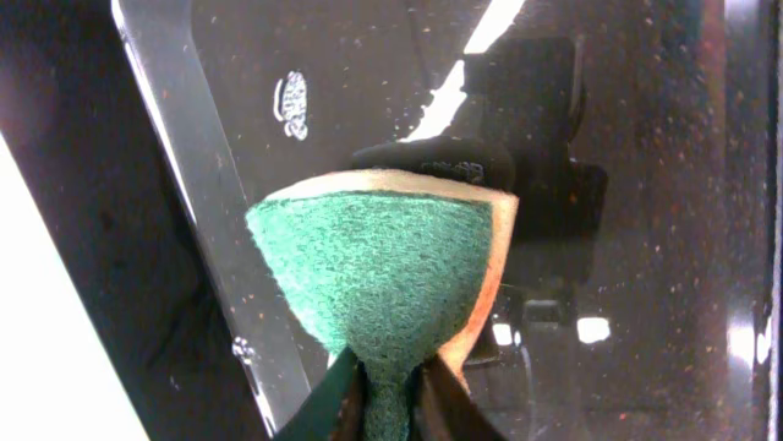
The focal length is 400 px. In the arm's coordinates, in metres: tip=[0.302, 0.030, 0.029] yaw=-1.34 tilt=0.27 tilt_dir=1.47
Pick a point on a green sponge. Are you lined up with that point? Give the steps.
Green sponge: pixel (379, 282)
Going straight down, the gripper lands at: (387, 364)
Error right in the image ≈ 0.001 m
Error up in the image ≈ 0.026 m
Image right, in the arm's axes = (cos(yaw), sin(yaw)) = (cos(-1.34), sin(-1.34)) = (0.229, -0.973)
Image up, in the arm's axes = (-sin(yaw), cos(yaw)) = (0.973, 0.229)
Move = error right × image right + error up × image up = 0.001 × (0.229, -0.973) + 0.026 × (0.973, 0.229) = (0.026, 0.005) m
New position = tip + move = (0.302, 0.030) + (0.026, 0.005) = (0.328, 0.035) m
Distance to move = √(0.026² + 0.005²) = 0.026 m
Lined up (within 0.02 m)? 0.026 ≥ 0.02, so no
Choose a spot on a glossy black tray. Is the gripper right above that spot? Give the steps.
Glossy black tray: pixel (636, 184)
Going straight down, the gripper lands at: (387, 364)
Error right in the image ≈ 0.056 m
Error up in the image ≈ 0.039 m
Image right, in the arm's axes = (cos(yaw), sin(yaw)) = (cos(-1.34), sin(-1.34)) = (0.229, -0.973)
Image up, in the arm's axes = (-sin(yaw), cos(yaw)) = (0.973, 0.229)
Move = error right × image right + error up × image up = 0.056 × (0.229, -0.973) + 0.039 × (0.973, 0.229) = (0.051, -0.046) m
New position = tip + move = (0.302, 0.030) + (0.051, -0.046) = (0.353, -0.016) m
Distance to move = √(0.051² + (-0.046)²) = 0.069 m
Lined up (within 0.02 m)? 0.069 ≥ 0.02, so no
